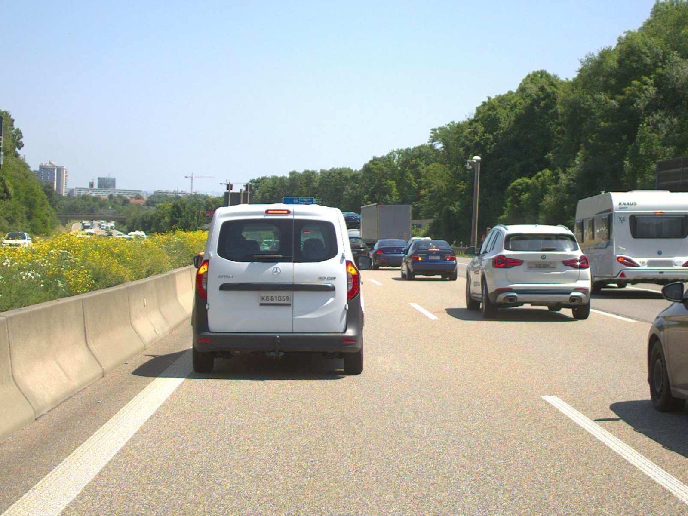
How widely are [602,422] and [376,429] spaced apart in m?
1.93

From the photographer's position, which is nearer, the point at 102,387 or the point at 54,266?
the point at 102,387

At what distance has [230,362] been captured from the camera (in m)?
14.9

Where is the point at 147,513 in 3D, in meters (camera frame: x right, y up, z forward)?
(-1.06, -1.37, 7.95)

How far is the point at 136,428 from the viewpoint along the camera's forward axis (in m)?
11.3

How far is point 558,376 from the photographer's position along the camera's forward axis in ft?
51.5

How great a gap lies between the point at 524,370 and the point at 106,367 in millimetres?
4648

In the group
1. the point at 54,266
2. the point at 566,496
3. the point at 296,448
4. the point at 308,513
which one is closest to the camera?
the point at 308,513

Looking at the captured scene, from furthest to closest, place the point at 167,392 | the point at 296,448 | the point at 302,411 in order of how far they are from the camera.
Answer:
the point at 167,392, the point at 302,411, the point at 296,448

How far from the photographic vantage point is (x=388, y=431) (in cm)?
1113

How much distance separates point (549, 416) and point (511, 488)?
3.63 meters

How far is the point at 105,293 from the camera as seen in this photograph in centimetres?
1805

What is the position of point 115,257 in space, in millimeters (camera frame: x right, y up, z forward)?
(-2940, 1, 18984)

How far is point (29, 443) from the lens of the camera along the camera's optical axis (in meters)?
10.4

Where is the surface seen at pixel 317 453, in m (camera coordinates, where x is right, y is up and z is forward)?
(-0.18, -1.34, 10.14)

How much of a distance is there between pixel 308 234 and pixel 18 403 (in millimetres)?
4469

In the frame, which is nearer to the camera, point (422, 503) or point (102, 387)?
point (422, 503)

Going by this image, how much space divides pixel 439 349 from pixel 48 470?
10358 millimetres

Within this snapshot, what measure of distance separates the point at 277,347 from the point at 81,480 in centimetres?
562

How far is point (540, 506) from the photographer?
8.26m

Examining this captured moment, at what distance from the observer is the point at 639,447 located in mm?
10519

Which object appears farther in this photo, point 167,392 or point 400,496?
point 167,392

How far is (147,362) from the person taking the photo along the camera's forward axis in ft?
55.2
